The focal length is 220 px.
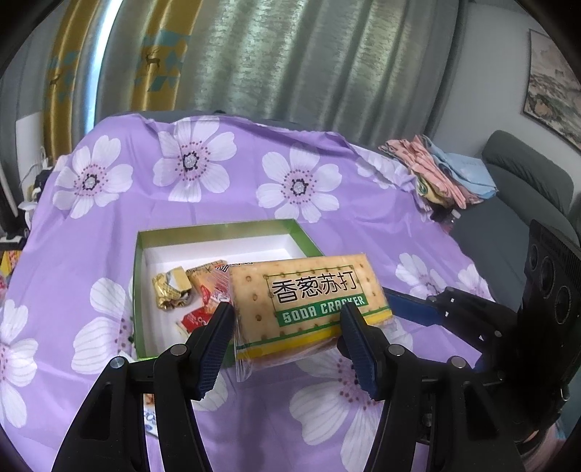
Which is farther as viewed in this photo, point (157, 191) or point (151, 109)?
point (151, 109)

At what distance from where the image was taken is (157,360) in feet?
0.215

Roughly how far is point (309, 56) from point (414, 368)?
114.3 cm

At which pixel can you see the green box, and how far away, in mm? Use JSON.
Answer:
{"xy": [218, 229], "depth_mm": 342}

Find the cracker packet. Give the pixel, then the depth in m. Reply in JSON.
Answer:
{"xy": [309, 297], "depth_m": 0.124}

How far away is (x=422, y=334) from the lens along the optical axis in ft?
1.122

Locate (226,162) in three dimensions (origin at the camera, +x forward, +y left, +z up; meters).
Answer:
(0.523, 0.157, 0.218)

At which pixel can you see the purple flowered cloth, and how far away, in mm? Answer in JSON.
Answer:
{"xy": [109, 225], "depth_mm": 338}

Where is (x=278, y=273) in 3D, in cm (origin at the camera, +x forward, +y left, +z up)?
(12.7, 0.6, -1.5)

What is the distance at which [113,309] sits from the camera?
0.230 meters

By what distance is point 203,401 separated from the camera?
7.62 inches

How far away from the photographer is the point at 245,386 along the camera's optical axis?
0.222m

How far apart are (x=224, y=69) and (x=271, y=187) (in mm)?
626

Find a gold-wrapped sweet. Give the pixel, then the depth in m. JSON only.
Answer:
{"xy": [170, 291], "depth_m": 0.247}

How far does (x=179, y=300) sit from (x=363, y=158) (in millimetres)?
601

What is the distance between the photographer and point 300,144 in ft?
1.845

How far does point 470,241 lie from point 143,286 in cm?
92.8

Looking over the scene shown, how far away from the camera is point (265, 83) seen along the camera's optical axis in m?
0.766

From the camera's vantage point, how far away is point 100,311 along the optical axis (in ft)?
0.710

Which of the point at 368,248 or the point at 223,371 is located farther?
the point at 368,248

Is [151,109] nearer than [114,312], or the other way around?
[114,312]
